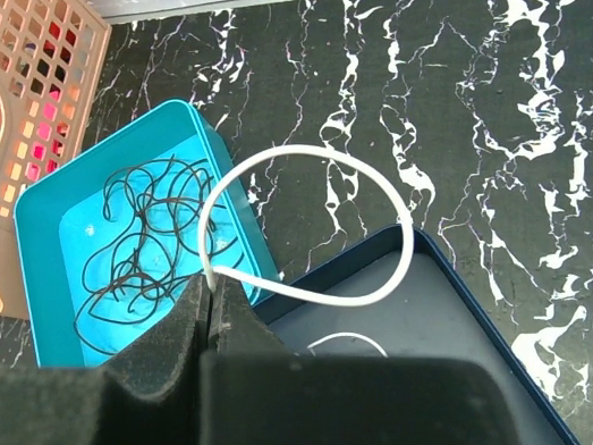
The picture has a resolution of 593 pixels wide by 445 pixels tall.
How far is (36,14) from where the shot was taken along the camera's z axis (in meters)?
0.431

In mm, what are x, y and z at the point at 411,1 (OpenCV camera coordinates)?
(93, -182, 418)

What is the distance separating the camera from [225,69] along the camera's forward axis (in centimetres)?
45.4

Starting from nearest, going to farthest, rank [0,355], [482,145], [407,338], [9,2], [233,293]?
[233,293]
[407,338]
[482,145]
[9,2]
[0,355]

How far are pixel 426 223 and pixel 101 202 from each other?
0.286 meters

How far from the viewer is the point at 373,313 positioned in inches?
13.58

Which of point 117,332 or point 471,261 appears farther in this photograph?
point 117,332

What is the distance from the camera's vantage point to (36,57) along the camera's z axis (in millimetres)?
423

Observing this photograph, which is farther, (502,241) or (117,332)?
(117,332)

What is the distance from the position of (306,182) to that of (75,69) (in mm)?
270

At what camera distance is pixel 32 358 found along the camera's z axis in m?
0.416

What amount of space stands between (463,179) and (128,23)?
38.3 centimetres

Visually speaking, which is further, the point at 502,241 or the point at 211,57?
the point at 211,57

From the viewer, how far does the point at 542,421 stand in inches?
11.28

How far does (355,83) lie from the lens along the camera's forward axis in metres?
0.409

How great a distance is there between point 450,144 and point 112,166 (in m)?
0.280

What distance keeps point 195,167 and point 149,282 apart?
10.7cm

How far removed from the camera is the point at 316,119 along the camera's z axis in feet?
1.341

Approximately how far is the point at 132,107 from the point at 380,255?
289 millimetres

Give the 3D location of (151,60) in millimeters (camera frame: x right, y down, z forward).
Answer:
(-148, -164, 486)

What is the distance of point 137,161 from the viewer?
1.422 ft

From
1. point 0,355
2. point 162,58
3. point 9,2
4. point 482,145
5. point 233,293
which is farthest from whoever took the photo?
point 162,58

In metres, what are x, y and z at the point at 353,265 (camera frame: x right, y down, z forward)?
(0.037, 0.029, 0.338)
